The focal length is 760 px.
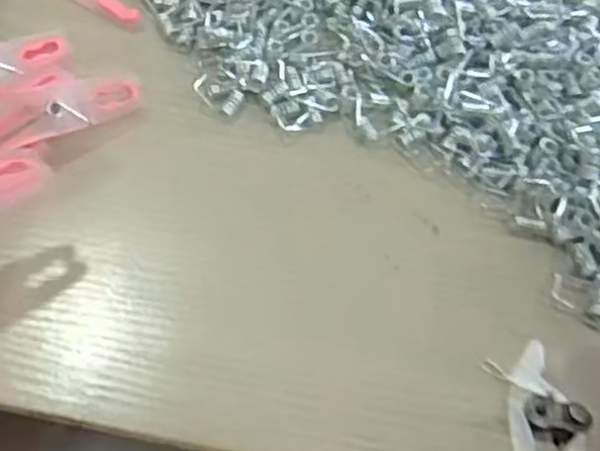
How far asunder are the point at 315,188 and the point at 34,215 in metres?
0.123

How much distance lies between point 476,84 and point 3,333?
23.3 cm

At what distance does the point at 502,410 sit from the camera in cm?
30.6

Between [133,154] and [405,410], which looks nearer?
[405,410]

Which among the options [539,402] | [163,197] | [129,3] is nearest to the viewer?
[539,402]

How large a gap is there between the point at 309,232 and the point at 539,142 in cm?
10.9

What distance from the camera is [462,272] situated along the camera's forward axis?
0.332 meters

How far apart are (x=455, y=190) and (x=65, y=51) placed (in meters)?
0.191

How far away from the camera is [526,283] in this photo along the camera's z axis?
330 mm

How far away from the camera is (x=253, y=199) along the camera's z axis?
1.109 feet

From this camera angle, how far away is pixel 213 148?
0.344 m

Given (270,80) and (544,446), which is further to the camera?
(270,80)

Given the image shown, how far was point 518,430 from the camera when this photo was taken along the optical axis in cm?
30.1

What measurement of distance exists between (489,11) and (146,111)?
6.76 inches

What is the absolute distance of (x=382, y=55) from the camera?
1.186ft

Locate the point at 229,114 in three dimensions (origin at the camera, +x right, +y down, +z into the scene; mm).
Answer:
(-32, -51, 348)

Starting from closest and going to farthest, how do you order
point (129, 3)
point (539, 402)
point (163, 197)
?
1. point (539, 402)
2. point (163, 197)
3. point (129, 3)

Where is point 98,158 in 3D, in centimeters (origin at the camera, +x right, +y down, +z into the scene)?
(-8.9, -3.0, 33.1)

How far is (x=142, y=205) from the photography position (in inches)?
12.97

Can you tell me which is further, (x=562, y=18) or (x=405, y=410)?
(x=562, y=18)

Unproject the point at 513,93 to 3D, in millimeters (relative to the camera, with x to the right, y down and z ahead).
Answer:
(97, -61, 360)

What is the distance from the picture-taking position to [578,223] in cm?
33.4

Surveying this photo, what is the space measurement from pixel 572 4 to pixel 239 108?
17.5 cm
